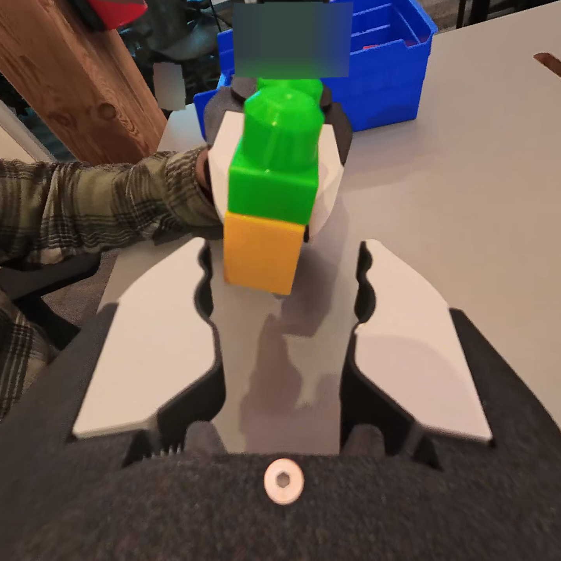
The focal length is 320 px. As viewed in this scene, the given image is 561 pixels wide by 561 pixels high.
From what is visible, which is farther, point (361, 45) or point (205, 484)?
point (361, 45)

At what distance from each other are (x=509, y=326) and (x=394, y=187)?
0.182 m

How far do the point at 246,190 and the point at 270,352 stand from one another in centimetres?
18.7

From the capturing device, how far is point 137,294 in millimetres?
94

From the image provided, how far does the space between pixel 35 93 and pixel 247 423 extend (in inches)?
29.19

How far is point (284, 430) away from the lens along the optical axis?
0.774ft

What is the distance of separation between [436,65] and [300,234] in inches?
20.55

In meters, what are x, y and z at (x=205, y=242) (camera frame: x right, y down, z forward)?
(-0.028, -0.015, 0.119)

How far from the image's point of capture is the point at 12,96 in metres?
2.687

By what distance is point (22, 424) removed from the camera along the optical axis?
0.062 metres

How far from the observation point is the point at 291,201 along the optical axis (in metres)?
0.112

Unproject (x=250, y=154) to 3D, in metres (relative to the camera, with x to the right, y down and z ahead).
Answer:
(-0.010, -0.043, 0.105)

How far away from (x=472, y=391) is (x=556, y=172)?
1.150ft

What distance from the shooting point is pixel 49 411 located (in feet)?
0.211

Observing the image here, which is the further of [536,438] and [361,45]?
[361,45]

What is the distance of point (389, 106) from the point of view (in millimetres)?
383

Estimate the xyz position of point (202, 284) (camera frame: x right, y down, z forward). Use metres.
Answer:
(-0.024, 0.001, 0.098)

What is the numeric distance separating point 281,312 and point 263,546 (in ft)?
0.810

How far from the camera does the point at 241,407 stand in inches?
9.96

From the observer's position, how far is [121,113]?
635 mm
